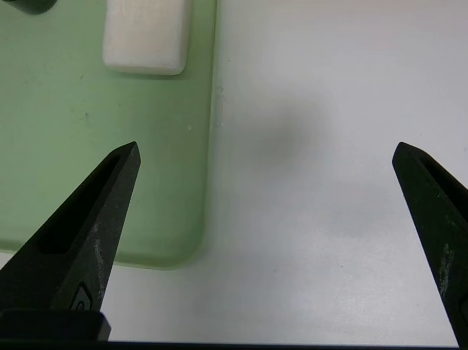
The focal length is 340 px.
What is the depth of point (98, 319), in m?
0.061
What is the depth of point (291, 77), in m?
0.255
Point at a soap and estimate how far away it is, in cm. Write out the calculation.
Location: (148, 5)
Opposite edges: (105, 23), (189, 29)
Span in pixels = √((189 - 105)² + (29 - 23)²) = 84 px
True span ≈ 6.0 cm
Distance from the camera = focal length · true span / span in pixels = 340 · 6.0 / 84 = 24.3 cm
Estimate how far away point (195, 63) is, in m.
0.264
